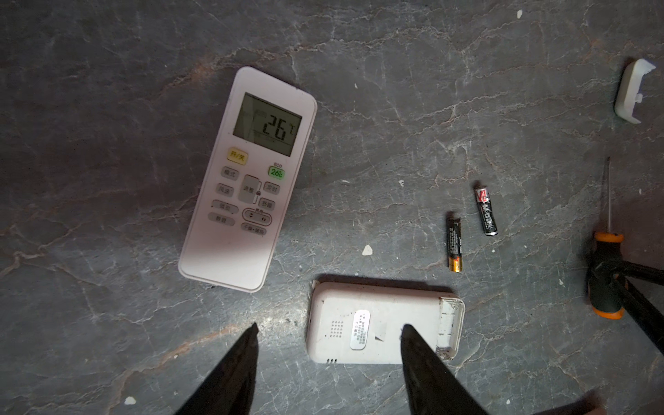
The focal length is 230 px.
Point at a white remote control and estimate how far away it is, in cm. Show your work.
Pixel: (270, 111)
Edges: (217, 284), (280, 80)
Apparent size = √((280 - 217)² + (284 - 80)²) = 214 px
True size ≈ 13.0 cm
Depth = focal length · true size / apparent size = 230 · 13.0 / 214 = 14.0 cm
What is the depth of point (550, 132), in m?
0.225
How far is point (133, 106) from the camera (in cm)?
14.8
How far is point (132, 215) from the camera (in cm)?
15.1
